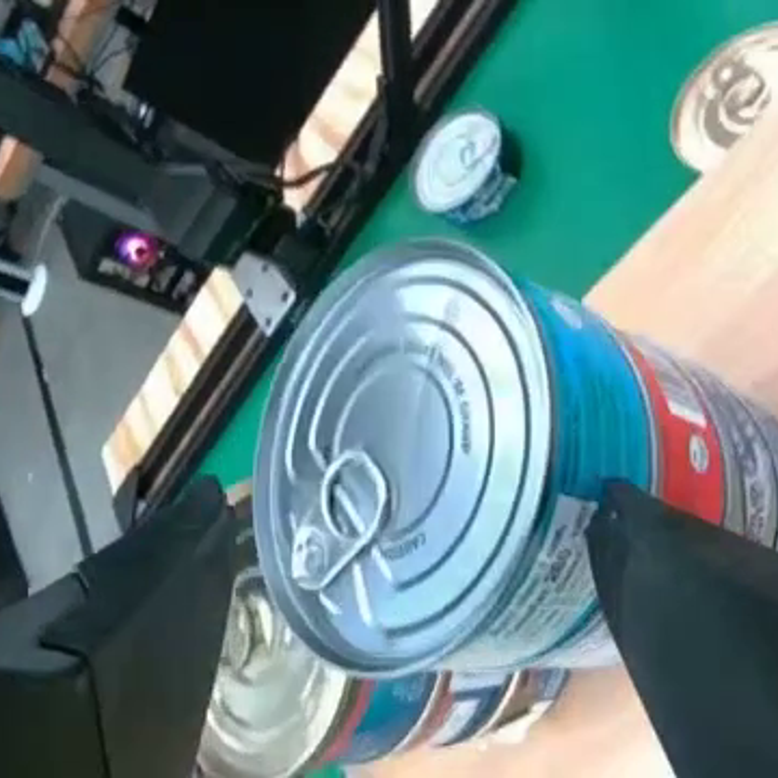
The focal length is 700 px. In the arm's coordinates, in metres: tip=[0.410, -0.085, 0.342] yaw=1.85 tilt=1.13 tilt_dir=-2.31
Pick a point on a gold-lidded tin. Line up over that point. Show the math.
Gold-lidded tin: at (750, 76)
Where the gripper would land: (465, 536)
Error right in the image: about 0.041 m
Error up in the image: about 0.299 m
Image right, in the arm's axes = (cos(yaw), sin(yaw)) = (cos(1.85), sin(1.85)) = (-0.276, 0.961)
Image up, in the arm's axes = (-sin(yaw), cos(yaw)) = (-0.961, -0.276)
Move = error right * image right + error up * image up = 0.041 * (-0.276, 0.961) + 0.299 * (-0.961, -0.276) = (-0.299, -0.043) m
Target = tip + move = (0.410, -0.085) + (-0.299, -0.043) = (0.111, -0.128) m
Length of the move = sqrt((-0.299)^2 + (-0.043)^2) = 0.302 m
Already lined up (within 0.02 m)? 0.302 >= 0.02, so no
